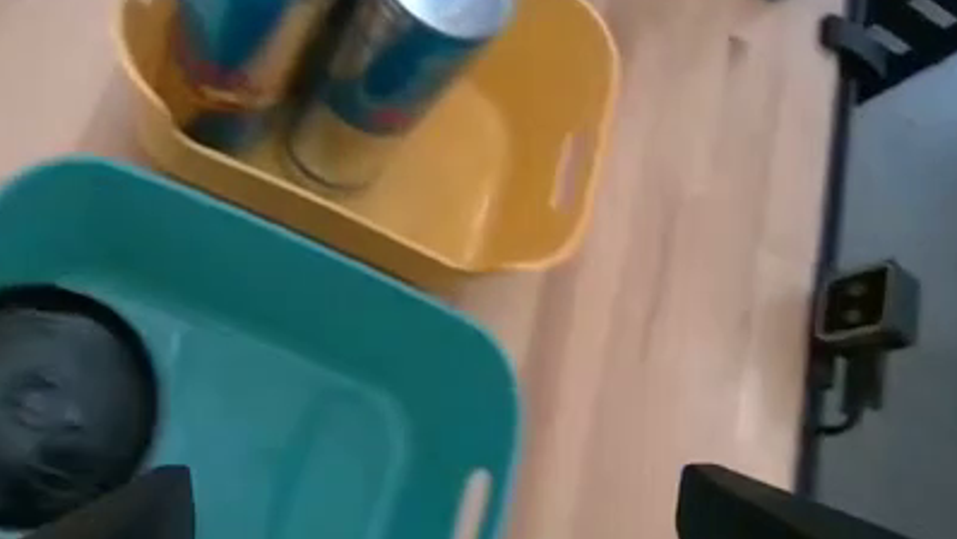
What left-right shift would put the TCP in line with the black disc at (32, 403)? Roughly is fine. Write numbers in words.
Answer:
Left eighty-two millimetres
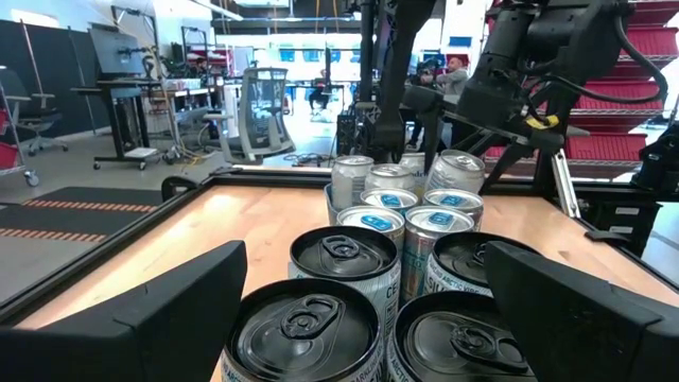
What left-right shift would put the TCP in line with the dark cans at (350, 264)? Roughly is fine. Write numbers in words.
Answer:
Left six millimetres
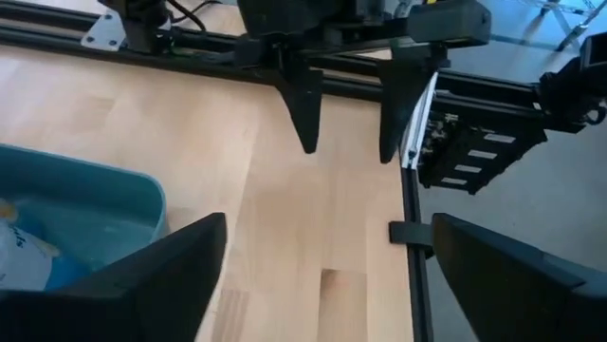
What left-right shift would put the TCP in line with the blue tray at (85, 205)? Roughly is fine. Write numbers in words.
Answer:
Left two hundred thirty-three millimetres
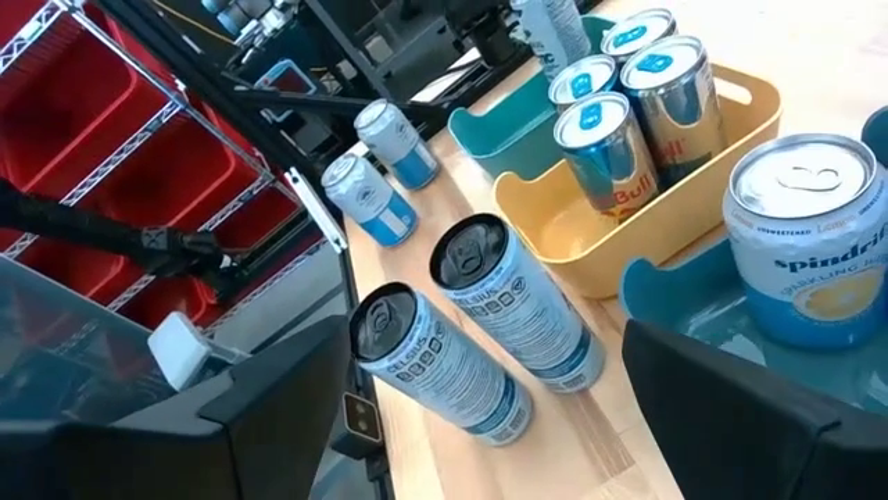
What left-right shift would put the TCP in line with the pale can? Roughly is fine. Write numbers in words.
Answer:
Right one hundred fifty millimetres
